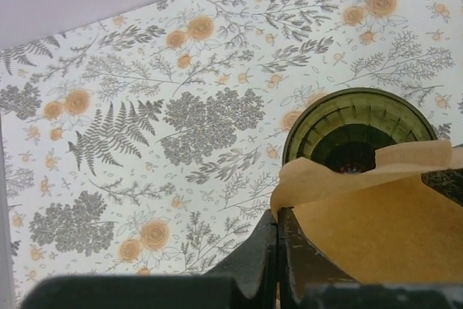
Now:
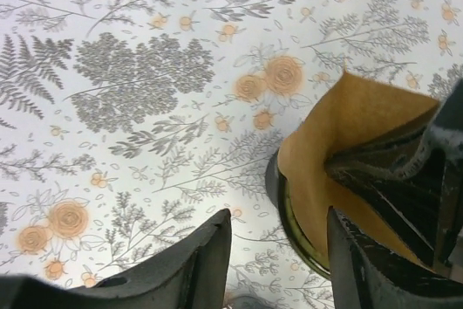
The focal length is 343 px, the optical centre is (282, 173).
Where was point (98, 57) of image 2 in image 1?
[179, 110]
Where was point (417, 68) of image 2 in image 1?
[444, 90]
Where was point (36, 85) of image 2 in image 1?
[138, 134]
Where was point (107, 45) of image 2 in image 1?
[186, 101]
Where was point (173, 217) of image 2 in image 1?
[233, 232]
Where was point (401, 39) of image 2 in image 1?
[426, 67]
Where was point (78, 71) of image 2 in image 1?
[166, 121]
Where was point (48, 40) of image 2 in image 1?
[147, 102]
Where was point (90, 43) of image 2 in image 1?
[174, 100]
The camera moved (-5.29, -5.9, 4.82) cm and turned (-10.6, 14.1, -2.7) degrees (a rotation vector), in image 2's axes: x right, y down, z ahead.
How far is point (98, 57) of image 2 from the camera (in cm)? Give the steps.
In image 1: (179, 110)
Lens distortion: small
Corrected for the turn = (179, 110) rotated by (10.6, -14.1, 2.7) degrees = (73, 21)
Disparity in y = 21 − 57 = -36 px
Pixels from centre = 21 − 173 = -152 px
Depth = (focal length × move down − pixels from centre × move ahead) / disparity = (343 × (-5.9) − (-152) × 4.82) / (-36) = (-2023.7 − (-732.64)) / (-36) = -1291.06 / (-36) = 35.9 cm
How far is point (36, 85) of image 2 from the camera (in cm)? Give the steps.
In image 1: (138, 134)
Lens distortion: small
Corrected for the turn = (138, 134) rotated by (10.6, -14.1, 2.7) degrees = (19, 45)
Disparity in y = 45 − 85 = -40 px
Pixels from centre = 45 − 173 = -128 px
Depth = (focal length × move down − pixels from centre × move ahead) / disparity = (343 × (-5.9) − (-128) × 4.82) / (-40) = (-2023.7 − (-616.96)) / (-40) = -1406.74 / (-40) = 35.2 cm
